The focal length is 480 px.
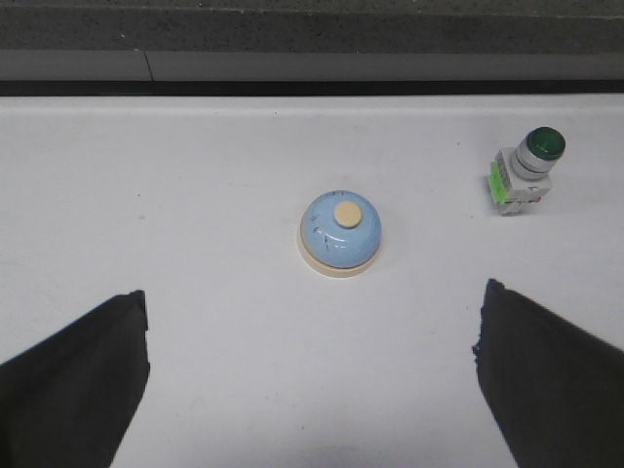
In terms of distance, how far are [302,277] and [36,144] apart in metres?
0.237

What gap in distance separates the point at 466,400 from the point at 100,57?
368mm

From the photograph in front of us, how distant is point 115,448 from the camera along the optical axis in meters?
0.087

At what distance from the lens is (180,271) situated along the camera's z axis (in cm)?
34.5

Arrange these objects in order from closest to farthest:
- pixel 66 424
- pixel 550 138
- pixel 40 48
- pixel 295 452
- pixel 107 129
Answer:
pixel 66 424, pixel 295 452, pixel 550 138, pixel 40 48, pixel 107 129

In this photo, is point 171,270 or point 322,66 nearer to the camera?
point 171,270

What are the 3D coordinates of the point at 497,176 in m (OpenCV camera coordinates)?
(0.141, -0.027, 0.366)

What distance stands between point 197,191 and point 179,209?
2.0cm

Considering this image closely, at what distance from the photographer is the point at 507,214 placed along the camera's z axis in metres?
0.384

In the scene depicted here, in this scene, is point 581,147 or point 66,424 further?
point 581,147

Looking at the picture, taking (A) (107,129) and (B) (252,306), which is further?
(A) (107,129)

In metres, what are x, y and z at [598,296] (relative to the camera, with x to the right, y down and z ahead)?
(0.210, 0.062, 0.355)

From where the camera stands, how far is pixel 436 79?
433mm

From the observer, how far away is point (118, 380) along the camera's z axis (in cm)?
8.8

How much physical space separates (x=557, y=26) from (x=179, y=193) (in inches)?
12.26

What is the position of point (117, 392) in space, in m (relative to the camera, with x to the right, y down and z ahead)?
(-0.036, 0.033, 0.088)

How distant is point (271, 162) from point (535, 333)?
0.323 m

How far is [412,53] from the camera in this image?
376 mm

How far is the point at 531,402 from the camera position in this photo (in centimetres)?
8.3

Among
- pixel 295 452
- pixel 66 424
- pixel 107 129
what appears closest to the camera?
pixel 66 424

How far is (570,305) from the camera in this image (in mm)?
351

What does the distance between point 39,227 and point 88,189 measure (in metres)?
0.043

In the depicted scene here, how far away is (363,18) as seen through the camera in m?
0.345
